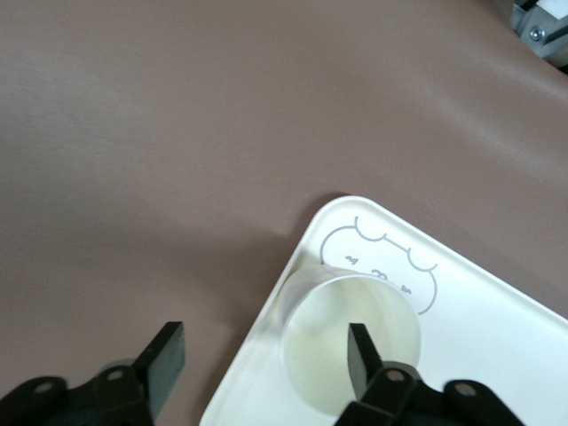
If the gripper were to line up with the tray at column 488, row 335, would it shift left or right? Return JSON.
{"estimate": "right"}
For this image, determine the depth of the tray. Report lengths in centimeters. A rough figure will do. Return JSON.
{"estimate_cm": 27}
How far do the fingertips need to slide left or right to match up with the cup in centimeters? A rough figure will do. Return JSON. Positive means right.
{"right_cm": 4}
